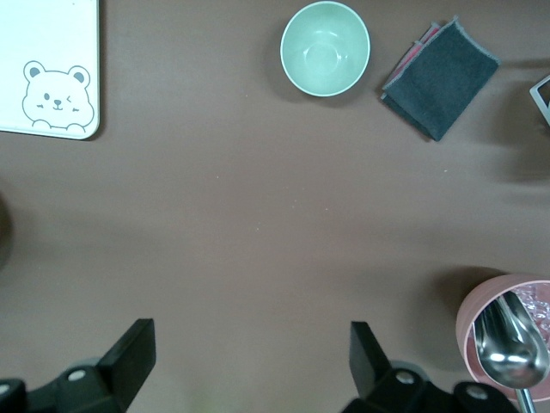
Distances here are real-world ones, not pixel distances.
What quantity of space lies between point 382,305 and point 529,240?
260 millimetres

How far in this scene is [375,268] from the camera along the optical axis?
0.561 m

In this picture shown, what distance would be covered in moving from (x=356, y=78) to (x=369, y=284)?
33.1cm

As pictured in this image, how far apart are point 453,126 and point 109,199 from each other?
565 mm

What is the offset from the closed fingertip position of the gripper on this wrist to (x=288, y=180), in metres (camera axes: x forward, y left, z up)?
(0.372, -0.029, 0.104)

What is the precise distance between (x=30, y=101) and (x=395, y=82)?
56.6cm

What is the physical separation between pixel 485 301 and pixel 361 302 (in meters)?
0.187

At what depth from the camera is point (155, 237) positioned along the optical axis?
0.566 metres

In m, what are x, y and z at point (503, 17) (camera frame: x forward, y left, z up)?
(0.474, -0.325, 0.273)

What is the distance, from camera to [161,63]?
19.95 inches

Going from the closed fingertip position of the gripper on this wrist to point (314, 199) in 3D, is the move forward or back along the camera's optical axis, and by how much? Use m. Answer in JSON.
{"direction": "forward", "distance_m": 0.377}

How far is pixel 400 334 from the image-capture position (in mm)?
585

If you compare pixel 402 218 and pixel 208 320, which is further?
pixel 208 320

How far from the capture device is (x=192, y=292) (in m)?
0.584

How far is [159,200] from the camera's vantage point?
552mm

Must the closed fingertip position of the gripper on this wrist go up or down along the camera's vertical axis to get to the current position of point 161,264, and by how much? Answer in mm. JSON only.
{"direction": "down", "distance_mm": 39}

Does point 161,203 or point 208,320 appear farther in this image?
point 208,320

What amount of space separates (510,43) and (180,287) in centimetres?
64.4

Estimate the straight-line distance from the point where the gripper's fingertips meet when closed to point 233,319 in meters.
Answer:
0.455

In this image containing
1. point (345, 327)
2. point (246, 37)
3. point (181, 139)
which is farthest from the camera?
point (345, 327)

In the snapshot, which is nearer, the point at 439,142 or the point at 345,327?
the point at 439,142

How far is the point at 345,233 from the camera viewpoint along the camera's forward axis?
0.550 metres

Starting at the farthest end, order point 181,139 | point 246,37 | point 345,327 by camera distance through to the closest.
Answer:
1. point 345,327
2. point 181,139
3. point 246,37

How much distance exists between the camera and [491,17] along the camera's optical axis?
47.4 centimetres

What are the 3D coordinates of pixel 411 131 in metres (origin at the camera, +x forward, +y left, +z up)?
(0.512, -0.207, 0.118)

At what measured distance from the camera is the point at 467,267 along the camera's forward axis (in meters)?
0.554

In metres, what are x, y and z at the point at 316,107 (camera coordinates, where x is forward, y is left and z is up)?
(0.511, -0.061, 0.153)
